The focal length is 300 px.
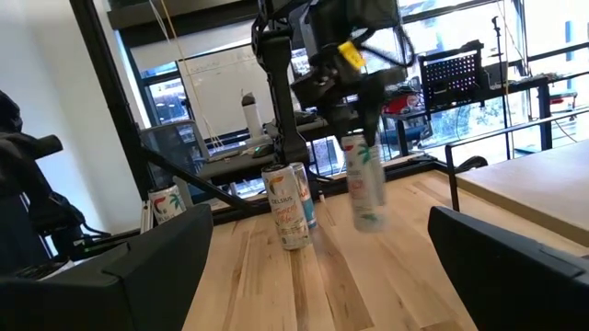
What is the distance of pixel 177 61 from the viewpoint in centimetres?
351.0

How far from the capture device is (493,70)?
2433 mm

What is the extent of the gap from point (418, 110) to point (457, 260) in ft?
8.534

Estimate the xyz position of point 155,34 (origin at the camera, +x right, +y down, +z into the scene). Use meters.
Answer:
(-1.748, -1.585, 3.582)

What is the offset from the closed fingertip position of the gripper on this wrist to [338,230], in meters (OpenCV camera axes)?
(0.063, 0.109, 0.475)

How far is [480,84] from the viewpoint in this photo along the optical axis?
2.377m

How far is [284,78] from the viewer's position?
626 mm

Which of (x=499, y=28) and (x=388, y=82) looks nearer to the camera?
(x=388, y=82)

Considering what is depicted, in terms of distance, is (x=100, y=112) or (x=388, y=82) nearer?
(x=388, y=82)

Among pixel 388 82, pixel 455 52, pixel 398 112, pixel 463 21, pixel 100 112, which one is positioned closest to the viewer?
pixel 388 82

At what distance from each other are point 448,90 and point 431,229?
2.590m

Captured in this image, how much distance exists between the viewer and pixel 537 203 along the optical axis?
22.2cm

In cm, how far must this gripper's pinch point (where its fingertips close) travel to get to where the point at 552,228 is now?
19.4

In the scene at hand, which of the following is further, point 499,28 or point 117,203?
point 117,203

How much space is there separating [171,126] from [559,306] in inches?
100.01

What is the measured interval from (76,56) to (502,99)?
4055 millimetres

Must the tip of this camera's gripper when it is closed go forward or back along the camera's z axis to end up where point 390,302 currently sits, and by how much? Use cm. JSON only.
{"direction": "forward", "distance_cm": 25.4}

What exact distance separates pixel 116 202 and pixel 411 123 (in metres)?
3.257

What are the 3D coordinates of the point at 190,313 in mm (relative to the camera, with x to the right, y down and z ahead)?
(-162, 218, 435)

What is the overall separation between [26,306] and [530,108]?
378.4cm

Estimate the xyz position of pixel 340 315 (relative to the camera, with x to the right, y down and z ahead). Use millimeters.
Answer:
(48, 184, 363)

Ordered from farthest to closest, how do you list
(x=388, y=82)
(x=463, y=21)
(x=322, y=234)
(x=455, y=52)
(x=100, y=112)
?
(x=463, y=21)
(x=100, y=112)
(x=455, y=52)
(x=322, y=234)
(x=388, y=82)

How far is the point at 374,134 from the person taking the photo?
432 millimetres

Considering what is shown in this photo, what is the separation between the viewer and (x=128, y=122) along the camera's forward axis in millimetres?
699

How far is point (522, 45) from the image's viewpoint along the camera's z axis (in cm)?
349.9

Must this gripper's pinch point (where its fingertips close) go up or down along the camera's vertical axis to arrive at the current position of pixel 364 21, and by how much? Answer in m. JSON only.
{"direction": "up", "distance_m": 0.192}

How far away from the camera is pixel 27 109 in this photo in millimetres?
2617
